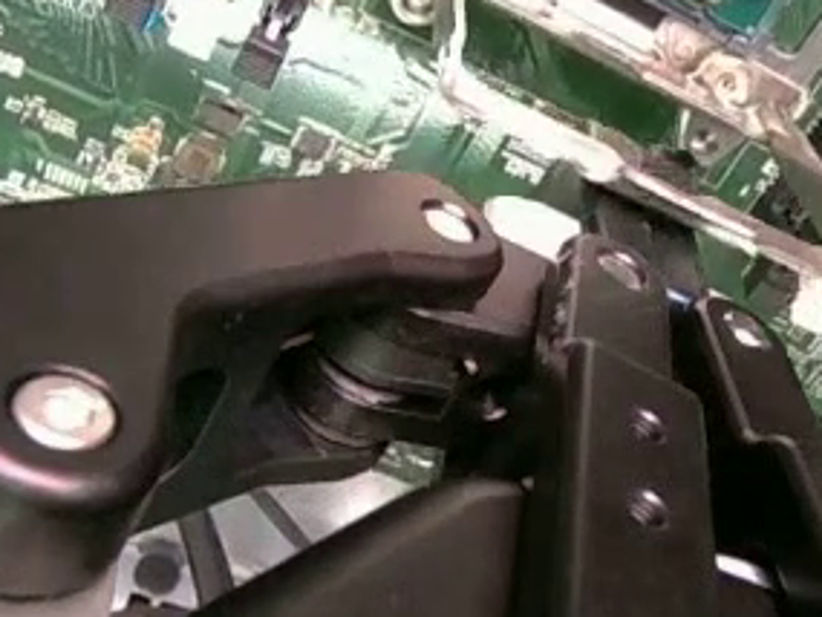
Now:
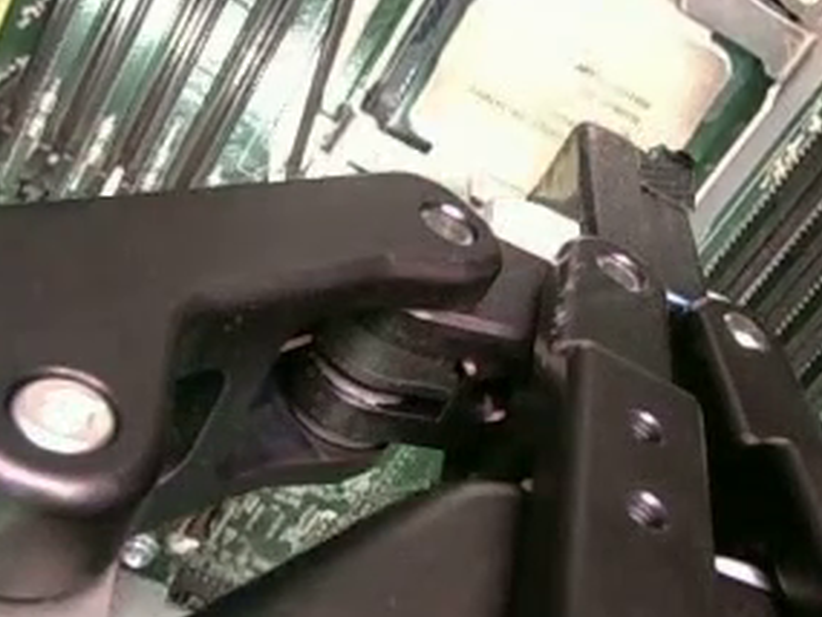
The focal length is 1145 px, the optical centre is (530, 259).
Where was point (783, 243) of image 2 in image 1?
out of view
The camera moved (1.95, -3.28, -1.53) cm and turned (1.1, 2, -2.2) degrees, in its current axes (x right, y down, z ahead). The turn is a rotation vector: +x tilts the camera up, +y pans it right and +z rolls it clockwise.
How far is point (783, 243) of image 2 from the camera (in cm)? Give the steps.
Match in image 1: out of view, so can't triangulate
Depth ≈ 21.0 cm
